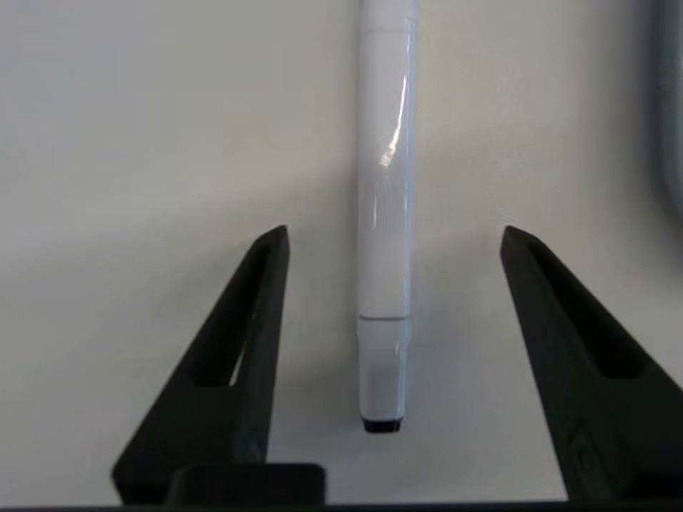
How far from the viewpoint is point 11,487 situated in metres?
0.16

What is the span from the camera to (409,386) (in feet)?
0.53

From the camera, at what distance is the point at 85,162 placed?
0.15m

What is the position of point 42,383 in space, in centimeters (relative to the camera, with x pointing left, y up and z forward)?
(10.0, -4.3, 15.8)

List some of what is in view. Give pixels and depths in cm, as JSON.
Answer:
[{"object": "marker", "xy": [387, 214], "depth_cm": 14.7}]

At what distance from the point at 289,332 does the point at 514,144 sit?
0.10 meters

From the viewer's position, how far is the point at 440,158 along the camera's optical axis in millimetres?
154

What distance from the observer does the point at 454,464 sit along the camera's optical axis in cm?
16.3

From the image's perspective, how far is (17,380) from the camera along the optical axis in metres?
0.16

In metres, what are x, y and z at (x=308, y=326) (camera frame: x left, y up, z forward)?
(0.011, -0.024, 0.158)

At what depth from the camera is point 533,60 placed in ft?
0.50

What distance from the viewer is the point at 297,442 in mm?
161

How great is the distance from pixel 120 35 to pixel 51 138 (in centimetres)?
4.0

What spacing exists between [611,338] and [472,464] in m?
0.09

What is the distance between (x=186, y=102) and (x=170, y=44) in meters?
0.02
